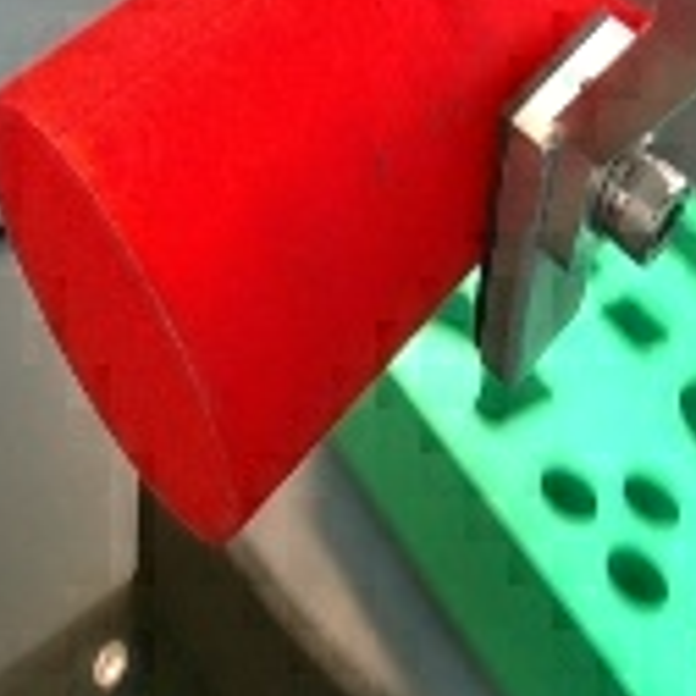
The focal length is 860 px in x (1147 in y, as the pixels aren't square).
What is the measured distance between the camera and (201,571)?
26.1cm

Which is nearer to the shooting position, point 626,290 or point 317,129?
point 317,129

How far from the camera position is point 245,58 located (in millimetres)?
102

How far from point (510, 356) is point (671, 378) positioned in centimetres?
25.1

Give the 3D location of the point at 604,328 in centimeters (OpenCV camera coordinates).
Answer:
(11.0, -0.6, 36.8)

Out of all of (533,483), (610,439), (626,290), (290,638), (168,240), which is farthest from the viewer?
(626,290)

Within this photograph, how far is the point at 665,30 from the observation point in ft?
0.33

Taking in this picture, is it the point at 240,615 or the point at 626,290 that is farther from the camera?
the point at 626,290

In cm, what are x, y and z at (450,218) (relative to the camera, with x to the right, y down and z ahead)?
(1.4, -1.3, 11.5)

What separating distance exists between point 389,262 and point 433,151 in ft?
0.04

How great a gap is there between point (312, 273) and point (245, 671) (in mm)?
176

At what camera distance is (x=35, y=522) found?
1.026 feet

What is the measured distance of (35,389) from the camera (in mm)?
352

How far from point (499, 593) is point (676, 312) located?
15.3 cm

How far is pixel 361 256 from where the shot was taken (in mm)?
106

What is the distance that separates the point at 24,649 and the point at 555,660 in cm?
17.3

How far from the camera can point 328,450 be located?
36.5cm

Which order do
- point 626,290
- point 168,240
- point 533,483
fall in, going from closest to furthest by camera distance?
point 168,240 < point 533,483 < point 626,290

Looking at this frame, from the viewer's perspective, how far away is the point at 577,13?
0.12 m

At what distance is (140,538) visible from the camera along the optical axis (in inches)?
11.35

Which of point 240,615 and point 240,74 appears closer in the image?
point 240,74

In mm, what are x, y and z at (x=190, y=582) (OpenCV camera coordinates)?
(-49, 55, 270)

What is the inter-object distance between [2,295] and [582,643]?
0.880 ft
